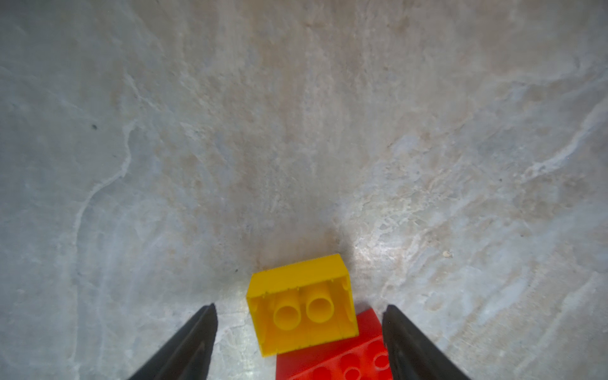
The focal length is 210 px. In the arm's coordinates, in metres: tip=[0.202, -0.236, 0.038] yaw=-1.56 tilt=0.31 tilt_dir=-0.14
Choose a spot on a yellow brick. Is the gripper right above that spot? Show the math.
Yellow brick: at (298, 296)
Spot straight below the gripper: (296, 308)
Offset right in the picture ≈ 0.001 m
Offset up in the picture ≈ 0.004 m
Picture right, in the arm's axes = (cos(yaw), sin(yaw)) = (cos(-1.56), sin(-1.56)) = (0.011, -1.000)
Picture up, in the arm's axes = (-sin(yaw), cos(yaw)) = (1.000, 0.011)
Move = offset right × picture right + offset up × picture up = 0.001 × (0.011, -1.000) + 0.004 × (1.000, 0.011) = (0.004, -0.001) m
Goal = tip + move = (0.202, -0.236) + (0.004, -0.001) = (0.206, -0.237) m
Distance to move = √(0.004² + (-0.001)²) = 0.004 m
Lined up (within 0.02 m)? 0.004 < 0.02, so yes
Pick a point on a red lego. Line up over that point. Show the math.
Red lego: at (353, 358)
Spot straight below the gripper: (296, 308)
Offset right in the picture ≈ 0.030 m
Offset up in the picture ≈ -0.030 m
Picture right, in the arm's axes = (cos(yaw), sin(yaw)) = (cos(-1.56), sin(-1.56)) = (0.011, -1.000)
Picture up, in the arm's axes = (-sin(yaw), cos(yaw)) = (1.000, 0.011)
Move = offset right × picture right + offset up × picture up = 0.030 × (0.011, -1.000) + (-0.030) × (1.000, 0.011) = (-0.030, -0.030) m
Goal = tip + move = (0.202, -0.236) + (-0.030, -0.030) = (0.172, -0.266) m
Distance to move = √((-0.030)² + (-0.030)²) = 0.042 m
Lined up to begin with (within 0.02 m)? 0.042 ≥ 0.02, so no
